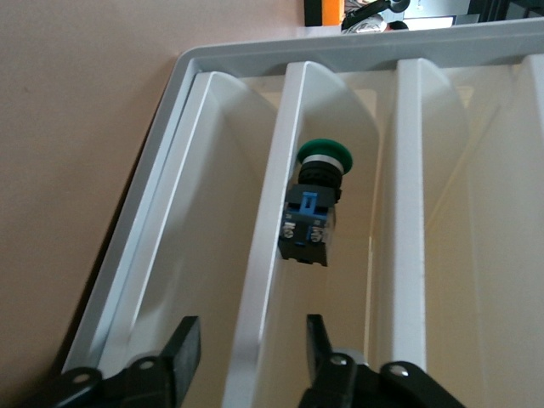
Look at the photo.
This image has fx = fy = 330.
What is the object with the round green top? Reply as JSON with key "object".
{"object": "push button switch"}

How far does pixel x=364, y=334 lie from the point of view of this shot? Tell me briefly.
Close to 370 mm.

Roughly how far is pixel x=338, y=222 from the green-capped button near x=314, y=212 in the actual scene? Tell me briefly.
Approximately 175 mm.

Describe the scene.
A pale bin with a grey rim is split into long compartments by upright dividers. A push button switch with a green cap and a black and blue body sits in one of them. Black gripper fingers reach in from the bottom, a plain brownish surface is on the left, and some clutter shows at the top.

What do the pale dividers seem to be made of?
Smooth molded plastic

